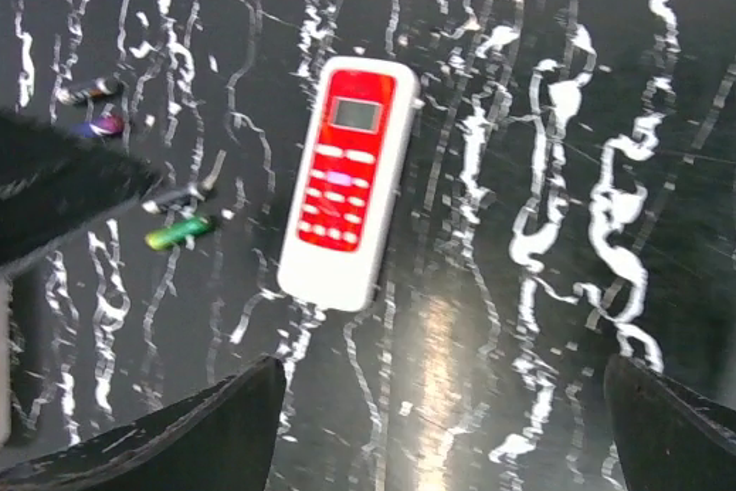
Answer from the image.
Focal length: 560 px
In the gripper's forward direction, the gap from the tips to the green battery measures 173 mm.
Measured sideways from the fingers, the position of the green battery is 181 mm to the left.
